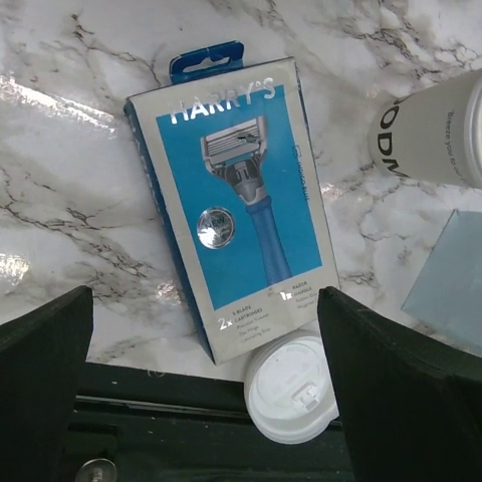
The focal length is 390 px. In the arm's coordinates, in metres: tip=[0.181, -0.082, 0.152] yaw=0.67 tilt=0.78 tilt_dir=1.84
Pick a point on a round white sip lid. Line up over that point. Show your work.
Round white sip lid: at (290, 397)
Spot straight below the gripper: (143, 241)
Gap right in the image ≈ 0.116 m
Gap up in the image ≈ -0.139 m
Image right, in the arm's axes = (cos(yaw), sin(yaw)) = (cos(0.67), sin(0.67)) = (0.784, 0.621)
Image up, in the arm's axes = (-sin(yaw), cos(yaw)) = (-0.621, 0.784)
Move = gap right · image right + gap up · image up = 0.116 · (0.784, 0.621) + (-0.139) · (-0.621, 0.784) = (0.177, -0.037) m
New position = tip + move = (0.181, -0.082) + (0.177, -0.037) = (0.358, -0.119) m
Length of the move = √(0.177² + (-0.037)²) = 0.181 m
Lined up before the move (within 0.02 m)? 0.181 ≥ 0.02, so no
